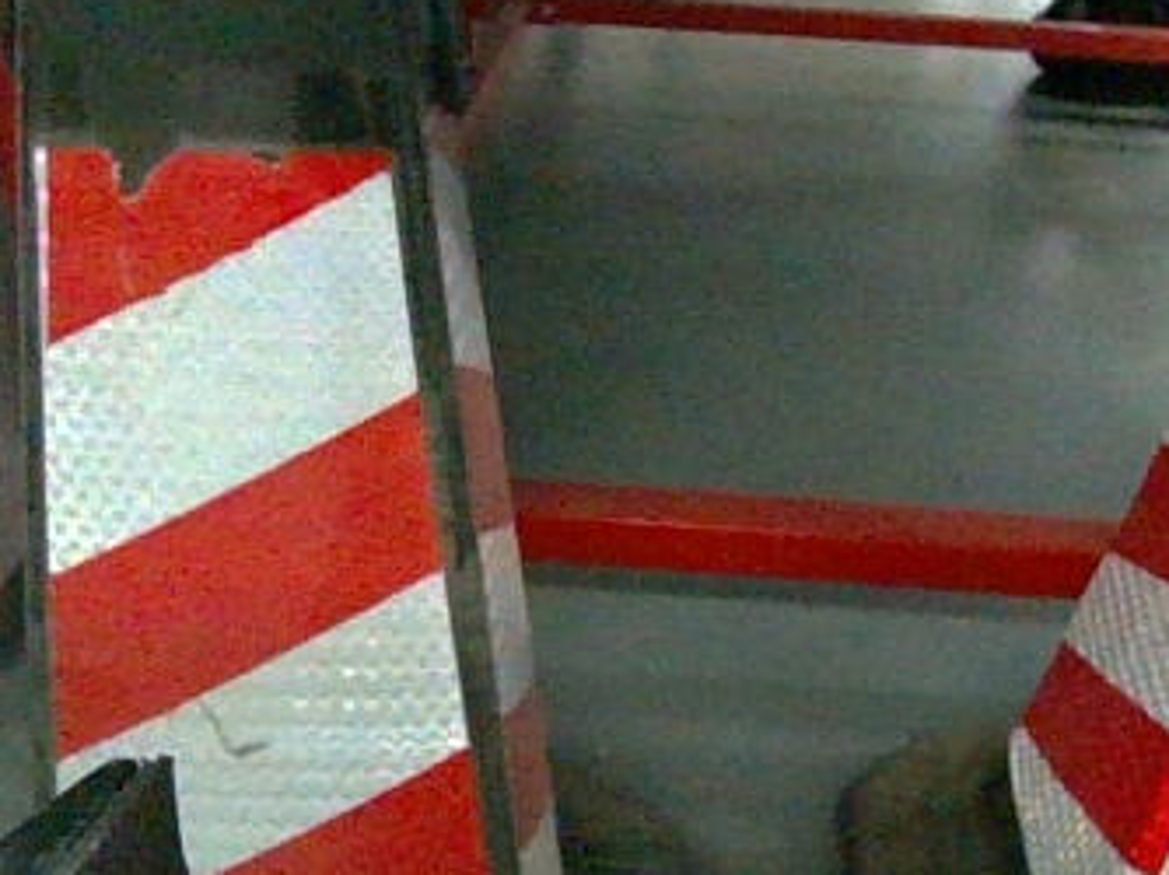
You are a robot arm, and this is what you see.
| the red strip at (239,582) z distance from camera (meters) | 0.43 |
| the red strip at (239,582) estimated length (meters) | 0.14 |
